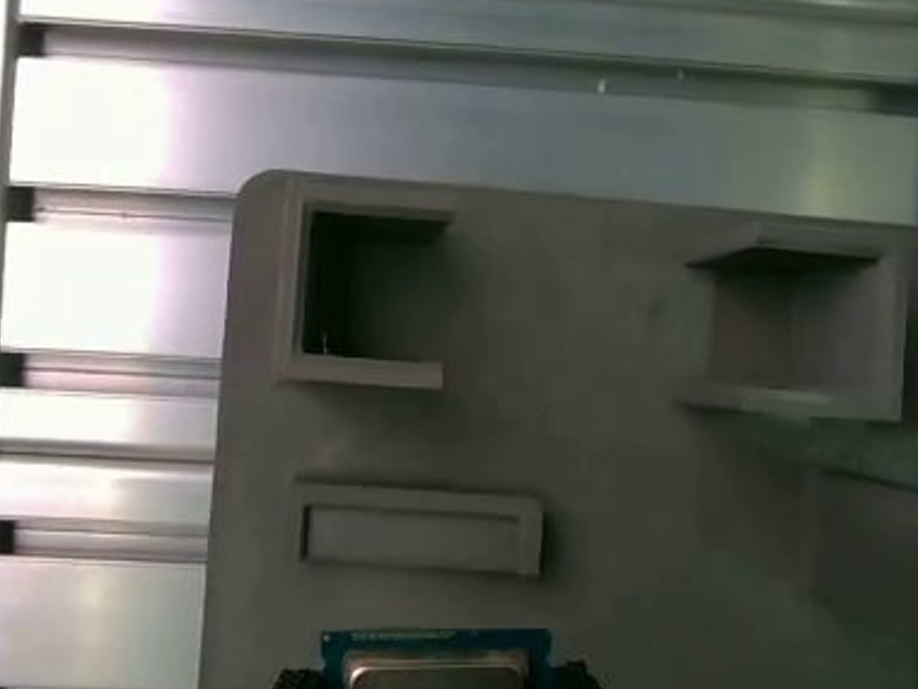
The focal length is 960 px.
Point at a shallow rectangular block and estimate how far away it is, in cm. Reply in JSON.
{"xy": [419, 533], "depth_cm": 21.5}
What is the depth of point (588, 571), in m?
0.227
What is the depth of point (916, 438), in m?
0.232
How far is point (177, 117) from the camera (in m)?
0.230
